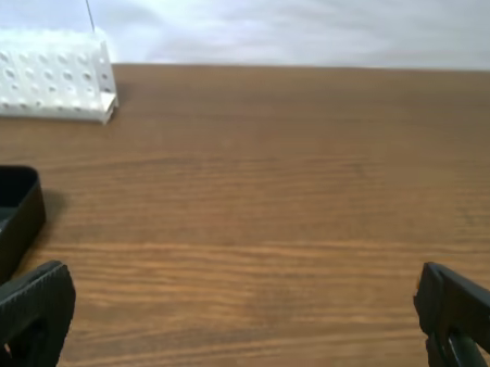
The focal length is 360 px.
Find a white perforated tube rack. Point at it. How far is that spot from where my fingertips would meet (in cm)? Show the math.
Where the fingertips would meet: pixel (247, 280), depth ≈ 9.8 cm
White perforated tube rack: pixel (22, 73), depth ≈ 40.2 cm
Forward = object depth − fingertip depth = 40.2 − 9.8 = 30.4 cm
Right of the fingertips ≈ -25.6 cm
Down from the fingertips ≈ -14.6 cm
Straight-line distance = √(forward² + right² + down²) = √(30.4² + (-25.6)² + (-14.6)²) = 42.3 cm
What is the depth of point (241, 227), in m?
0.311
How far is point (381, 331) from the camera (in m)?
0.240
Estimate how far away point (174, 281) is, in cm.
26.5
